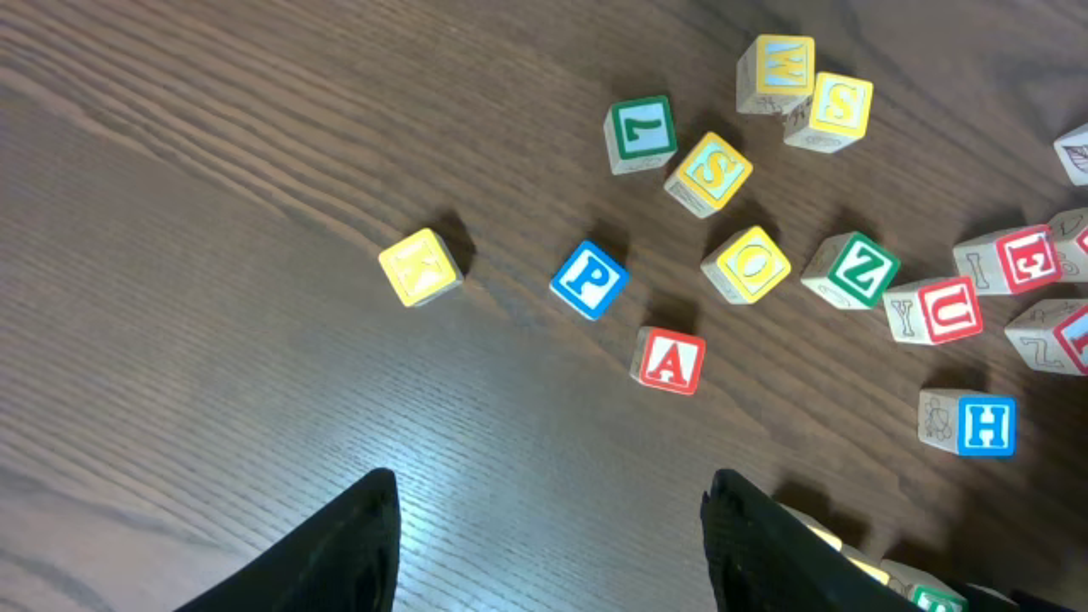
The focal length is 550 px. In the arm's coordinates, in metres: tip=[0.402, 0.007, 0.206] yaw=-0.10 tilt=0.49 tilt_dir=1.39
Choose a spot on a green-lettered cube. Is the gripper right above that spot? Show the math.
Green-lettered cube: pixel (640, 135)
Going straight down, the gripper lands at: (529, 378)
Offset right in the image ≈ 0.054 m
Offset up in the image ≈ 0.126 m
Image right, in the arm's axes = (cos(yaw), sin(yaw)) = (cos(-0.10), sin(-0.10)) = (0.995, -0.100)
Image up, in the arm's axes = (-sin(yaw), cos(yaw)) = (0.100, 0.995)
Move = offset right × image right + offset up × image up = 0.054 × (0.995, -0.100) + 0.126 × (0.100, 0.995) = (0.066, 0.120) m
New position = tip + move = (0.402, 0.007) + (0.066, 0.120) = (0.468, 0.127) m
Length of the move = √(0.066² + 0.120²) = 0.137 m
Lined up (within 0.02 m)? 0.137 ≥ 0.02, so no
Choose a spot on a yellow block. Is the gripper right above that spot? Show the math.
Yellow block: pixel (753, 264)
Going straight down, the gripper lands at: (529, 378)
Offset right in the image ≈ 0.112 m
Offset up in the image ≈ 0.062 m
Image right, in the arm's axes = (cos(yaw), sin(yaw)) = (cos(-0.10), sin(-0.10)) = (0.995, -0.100)
Image up, in the arm's axes = (-sin(yaw), cos(yaw)) = (0.100, 0.995)
Move = offset right × image right + offset up × image up = 0.112 × (0.995, -0.100) + 0.062 × (0.100, 0.995) = (0.118, 0.050) m
New position = tip + move = (0.402, 0.007) + (0.118, 0.050) = (0.520, 0.057) m
Length of the move = √(0.118² + 0.050²) = 0.128 m
Lined up (within 0.02 m)? 0.128 ≥ 0.02, so no
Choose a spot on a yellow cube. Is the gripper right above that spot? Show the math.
Yellow cube: pixel (711, 172)
Going straight down, the gripper lands at: (529, 378)
Offset right in the image ≈ 0.091 m
Offset up in the image ≈ 0.108 m
Image right, in the arm's axes = (cos(yaw), sin(yaw)) = (cos(-0.10), sin(-0.10)) = (0.995, -0.100)
Image up, in the arm's axes = (-sin(yaw), cos(yaw)) = (0.100, 0.995)
Move = offset right × image right + offset up × image up = 0.091 × (0.995, -0.100) + 0.108 × (0.100, 0.995) = (0.101, 0.098) m
New position = tip + move = (0.402, 0.007) + (0.101, 0.098) = (0.503, 0.105) m
Length of the move = √(0.101² + 0.098²) = 0.141 m
Lined up (within 0.02 m)? 0.141 ≥ 0.02, so no
